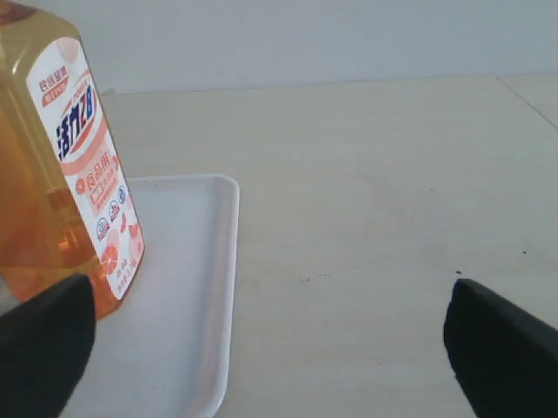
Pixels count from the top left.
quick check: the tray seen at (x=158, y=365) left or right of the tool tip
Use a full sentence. With the gripper as reference, the tray sits to the left.
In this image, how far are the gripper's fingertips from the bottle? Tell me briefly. Distance from the fingertips to the bottle: 18.8cm.
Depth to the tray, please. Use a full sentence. Seen from the camera, the tray lies at a depth of 27.8cm.
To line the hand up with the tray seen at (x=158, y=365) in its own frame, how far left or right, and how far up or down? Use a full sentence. To line the gripper up with the tray seen at (x=158, y=365) in its own frame, it should move 7.5cm to the left and 13.1cm down.
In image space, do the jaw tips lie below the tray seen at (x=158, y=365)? No.
